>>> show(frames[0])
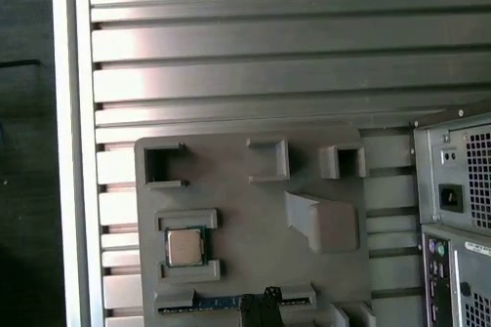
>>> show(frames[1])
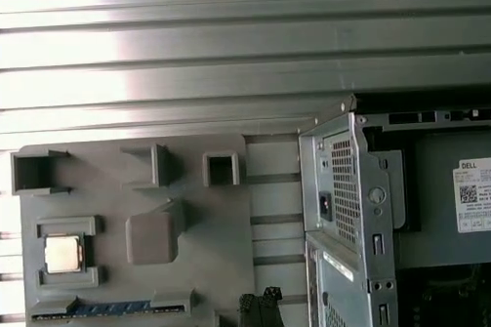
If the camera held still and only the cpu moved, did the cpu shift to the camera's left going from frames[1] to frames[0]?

no

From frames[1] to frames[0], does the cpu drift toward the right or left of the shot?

right

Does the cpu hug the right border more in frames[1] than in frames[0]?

no

